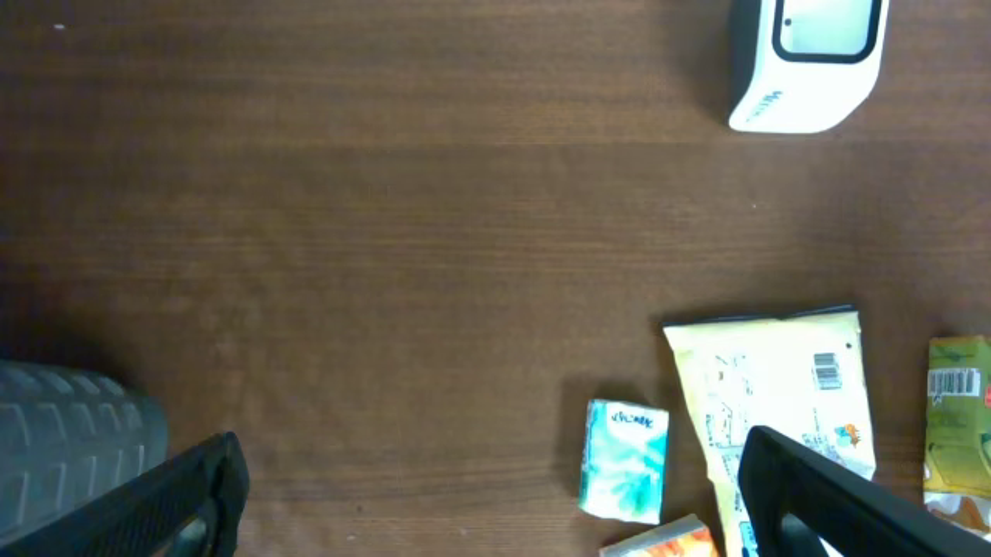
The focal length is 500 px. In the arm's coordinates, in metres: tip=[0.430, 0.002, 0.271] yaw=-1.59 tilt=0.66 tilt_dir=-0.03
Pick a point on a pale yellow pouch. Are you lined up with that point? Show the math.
Pale yellow pouch: pixel (768, 386)
Spot straight below the gripper: (490, 401)
Gap right in the picture ≈ 0.192 m
Gap up in the picture ≈ 0.014 m
Picture right, in the arm's axes = (cos(yaw), sin(yaw)) = (cos(-1.59), sin(-1.59)) = (-0.019, -1.000)
Picture up, in the arm's axes = (-sin(yaw), cos(yaw)) = (1.000, -0.019)
Move = gap right · picture right + gap up · picture up = 0.192 · (-0.019, -1.000) + 0.014 · (1.000, -0.019) = (0.010, -0.192) m
New position = tip + move = (0.430, 0.002) + (0.010, -0.192) = (0.440, -0.190) m
Distance to move = √(0.010² + (-0.192)²) = 0.192 m
Lined up (within 0.02 m)? 0.192 ≥ 0.02, so no
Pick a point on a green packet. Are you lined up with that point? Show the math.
Green packet: pixel (957, 449)
Spot straight below the gripper: (490, 401)
Gap right in the picture ≈ 0.321 m
Gap up in the picture ≈ -0.028 m
Picture right, in the arm's axes = (cos(yaw), sin(yaw)) = (cos(-1.59), sin(-1.59)) = (-0.019, -1.000)
Picture up, in the arm's axes = (-sin(yaw), cos(yaw)) = (1.000, -0.019)
Move = gap right · picture right + gap up · picture up = 0.321 · (-0.019, -1.000) + (-0.028) · (1.000, -0.019) = (-0.034, -0.320) m
New position = tip + move = (0.430, 0.002) + (-0.034, -0.320) = (0.396, -0.318) m
Distance to move = √((-0.034)² + (-0.320)²) = 0.322 m
Lined up (within 0.02 m)? 0.322 ≥ 0.02, so no
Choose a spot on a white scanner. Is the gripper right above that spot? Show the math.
White scanner: pixel (805, 70)
Spot straight below the gripper: (490, 401)
Gap right in the picture ≈ 0.221 m
Gap up in the picture ≈ 0.233 m
Picture right, in the arm's axes = (cos(yaw), sin(yaw)) = (cos(-1.59), sin(-1.59)) = (-0.019, -1.000)
Picture up, in the arm's axes = (-sin(yaw), cos(yaw)) = (1.000, -0.019)
Move = gap right · picture right + gap up · picture up = 0.221 · (-0.019, -1.000) + 0.233 · (1.000, -0.019) = (0.229, -0.225) m
New position = tip + move = (0.430, 0.002) + (0.229, -0.225) = (0.659, -0.223) m
Distance to move = √(0.229² + (-0.225)²) = 0.321 m
Lined up (within 0.02 m)? 0.321 ≥ 0.02, so no
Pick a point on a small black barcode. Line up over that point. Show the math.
Small black barcode: pixel (832, 369)
Spot straight below the gripper: (490, 401)
Gap right in the picture ≈ 0.238 m
Gap up in the picture ≈ 0.026 m
Picture right, in the arm's axes = (cos(yaw), sin(yaw)) = (cos(-1.59), sin(-1.59)) = (-0.019, -1.000)
Picture up, in the arm's axes = (-sin(yaw), cos(yaw)) = (1.000, -0.019)
Move = gap right · picture right + gap up · picture up = 0.238 · (-0.019, -1.000) + 0.026 · (1.000, -0.019) = (0.021, -0.238) m
New position = tip + move = (0.430, 0.002) + (0.021, -0.238) = (0.451, -0.236) m
Distance to move = √(0.021² + (-0.238)²) = 0.239 m
Lined up before moving (within 0.02 m)? 0.239 ≥ 0.02, so no
